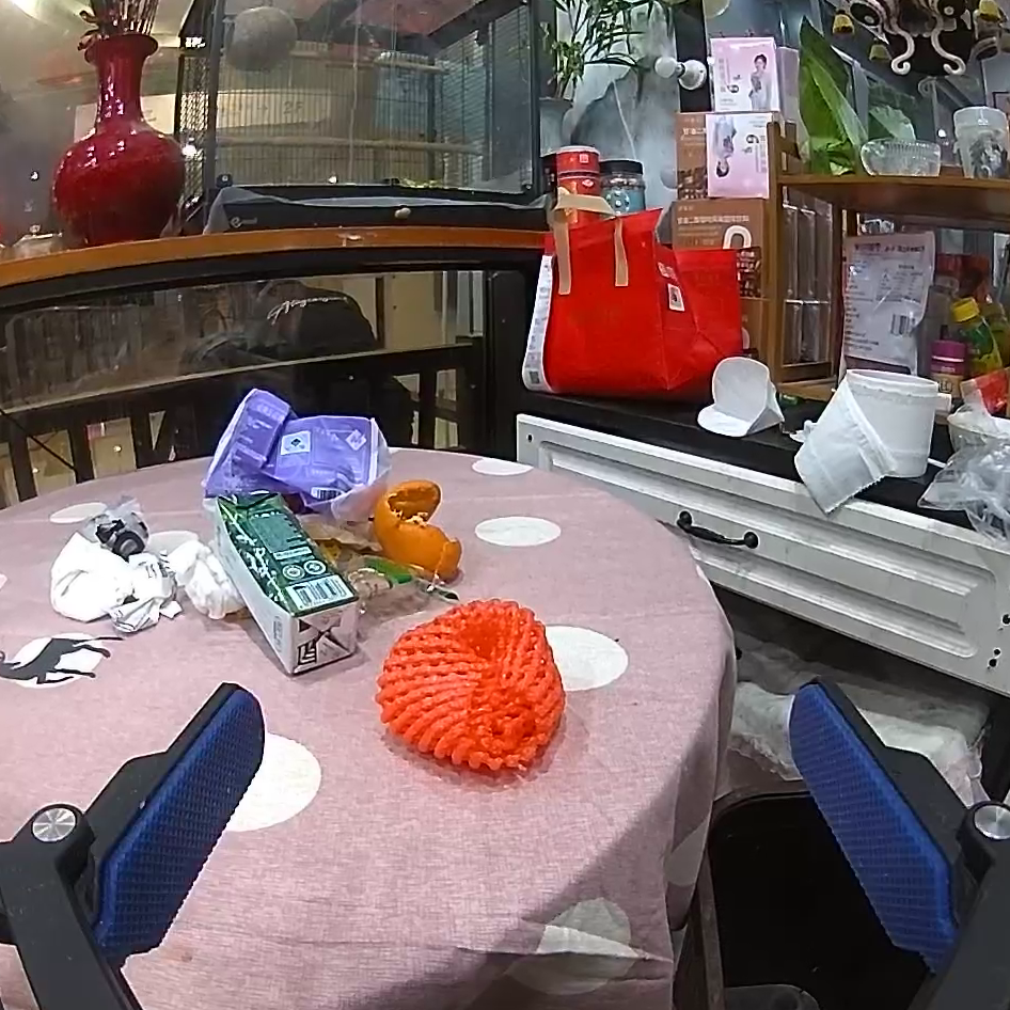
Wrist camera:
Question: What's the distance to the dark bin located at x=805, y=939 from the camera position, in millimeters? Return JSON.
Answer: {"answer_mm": 495}

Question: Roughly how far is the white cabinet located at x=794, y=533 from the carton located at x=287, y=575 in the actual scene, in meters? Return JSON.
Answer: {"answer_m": 0.526}

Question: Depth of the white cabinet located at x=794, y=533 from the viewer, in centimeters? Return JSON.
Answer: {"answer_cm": 65.9}

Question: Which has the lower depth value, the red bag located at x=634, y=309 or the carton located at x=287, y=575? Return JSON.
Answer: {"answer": "carton"}

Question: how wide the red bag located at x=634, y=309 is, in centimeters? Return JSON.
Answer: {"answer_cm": 27.9}

